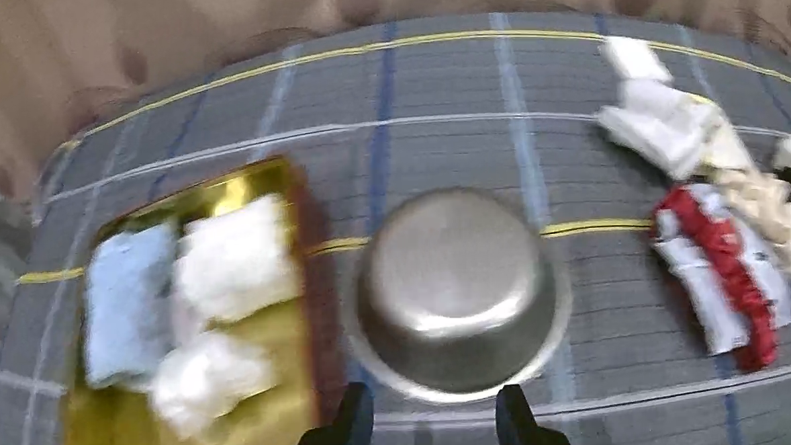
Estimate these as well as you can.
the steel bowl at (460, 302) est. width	11.2 centimeters.
